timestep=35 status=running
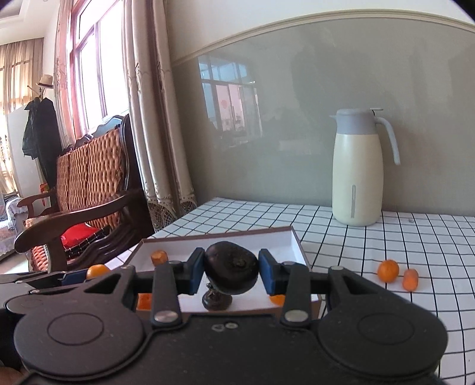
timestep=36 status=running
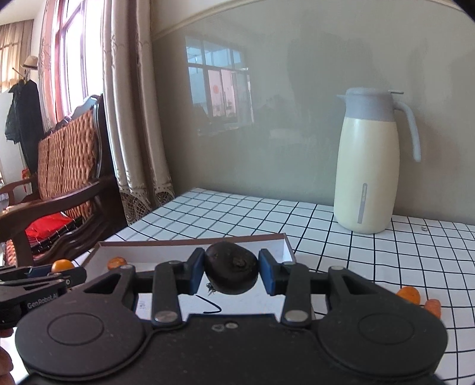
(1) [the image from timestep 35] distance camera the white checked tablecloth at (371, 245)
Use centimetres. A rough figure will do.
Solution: Around 38 cm.
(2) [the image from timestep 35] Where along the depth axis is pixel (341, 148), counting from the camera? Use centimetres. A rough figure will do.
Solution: Around 44 cm.
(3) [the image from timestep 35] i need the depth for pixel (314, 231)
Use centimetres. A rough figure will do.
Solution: Around 48 cm.
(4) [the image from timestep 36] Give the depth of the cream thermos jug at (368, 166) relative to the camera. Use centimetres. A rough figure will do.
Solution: Around 32 cm.
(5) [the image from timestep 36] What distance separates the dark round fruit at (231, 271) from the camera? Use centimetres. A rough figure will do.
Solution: Around 12 cm.
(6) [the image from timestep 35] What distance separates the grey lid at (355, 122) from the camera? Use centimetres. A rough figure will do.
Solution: Around 39 cm.
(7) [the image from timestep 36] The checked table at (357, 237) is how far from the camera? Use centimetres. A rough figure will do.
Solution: Around 36 cm.
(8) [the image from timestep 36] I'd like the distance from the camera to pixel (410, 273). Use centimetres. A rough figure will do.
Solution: Around 25 cm.
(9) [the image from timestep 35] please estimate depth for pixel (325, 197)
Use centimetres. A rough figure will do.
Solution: Around 60 cm.
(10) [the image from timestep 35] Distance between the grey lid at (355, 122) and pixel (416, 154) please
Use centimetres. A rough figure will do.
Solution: Around 22 cm.
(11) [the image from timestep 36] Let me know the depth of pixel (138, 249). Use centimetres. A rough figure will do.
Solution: Around 34 cm.
